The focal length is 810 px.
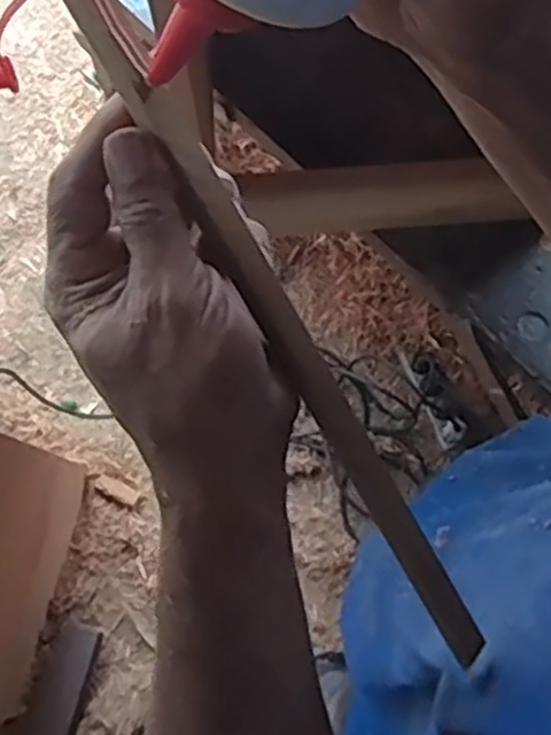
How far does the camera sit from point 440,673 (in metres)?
0.381

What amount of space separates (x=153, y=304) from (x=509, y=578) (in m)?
0.244

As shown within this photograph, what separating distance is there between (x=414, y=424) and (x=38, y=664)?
0.722 m

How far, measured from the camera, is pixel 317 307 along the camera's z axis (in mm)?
1509

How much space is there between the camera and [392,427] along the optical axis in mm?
1463

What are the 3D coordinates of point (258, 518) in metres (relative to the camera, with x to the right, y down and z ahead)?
(-0.006, 0.049, 0.293)

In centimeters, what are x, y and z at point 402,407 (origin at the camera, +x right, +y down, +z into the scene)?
(22.3, 5.9, 144.5)

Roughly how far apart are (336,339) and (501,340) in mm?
529

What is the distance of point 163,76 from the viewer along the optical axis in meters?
0.243

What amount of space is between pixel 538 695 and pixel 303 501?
1122 millimetres

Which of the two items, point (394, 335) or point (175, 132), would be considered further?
point (394, 335)

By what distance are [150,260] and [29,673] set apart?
128.1 centimetres

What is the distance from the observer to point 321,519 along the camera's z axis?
4.749ft

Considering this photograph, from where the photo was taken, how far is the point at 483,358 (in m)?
1.038

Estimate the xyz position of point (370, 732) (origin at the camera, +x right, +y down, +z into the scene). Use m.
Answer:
(0.054, 0.200, 0.502)

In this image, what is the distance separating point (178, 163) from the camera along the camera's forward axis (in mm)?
254

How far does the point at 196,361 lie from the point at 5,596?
49.34 inches

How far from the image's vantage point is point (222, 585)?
0.963 ft

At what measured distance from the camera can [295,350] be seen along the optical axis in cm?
29.0
